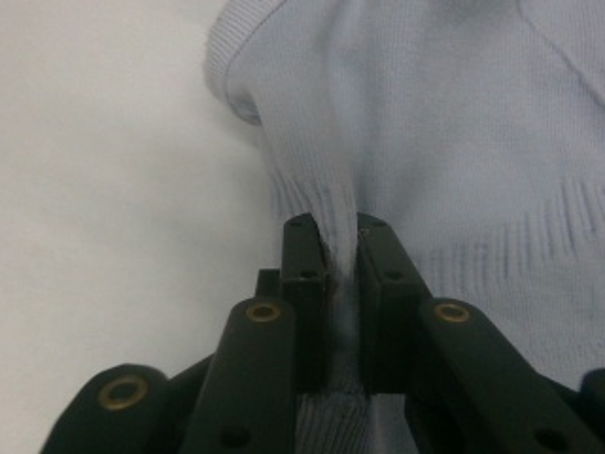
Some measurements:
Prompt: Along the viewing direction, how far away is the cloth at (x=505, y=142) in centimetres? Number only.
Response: 14.2

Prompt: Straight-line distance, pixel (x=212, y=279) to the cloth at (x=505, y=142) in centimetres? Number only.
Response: 10.9

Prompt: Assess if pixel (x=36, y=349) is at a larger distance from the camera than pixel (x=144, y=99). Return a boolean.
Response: False

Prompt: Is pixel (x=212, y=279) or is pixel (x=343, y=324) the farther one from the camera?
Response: pixel (x=212, y=279)

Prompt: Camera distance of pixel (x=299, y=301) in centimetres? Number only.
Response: 7.7

